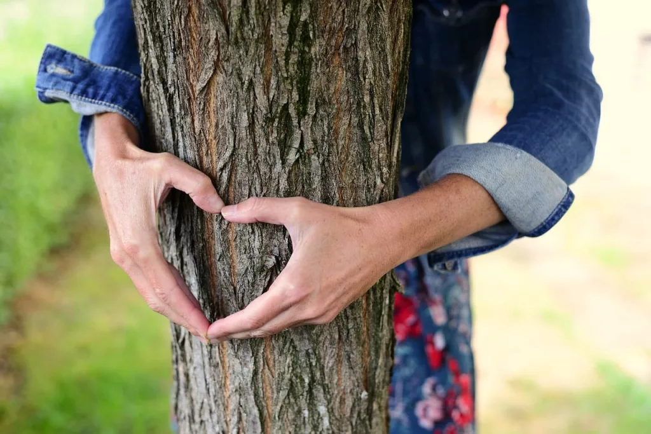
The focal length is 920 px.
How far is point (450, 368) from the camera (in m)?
1.06
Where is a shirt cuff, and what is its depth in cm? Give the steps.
Pixel: (507, 189)
Opposite edges: (421, 185), (572, 201)
Size in pixels = √((572 - 421)² + (201 - 185)²) = 152 px
Real size ≈ 12.5 cm
Depth = focal length · real size / size in pixels = 920 · 12.5 / 152 = 75.7 cm
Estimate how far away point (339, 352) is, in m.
0.77
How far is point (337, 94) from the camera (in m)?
0.69
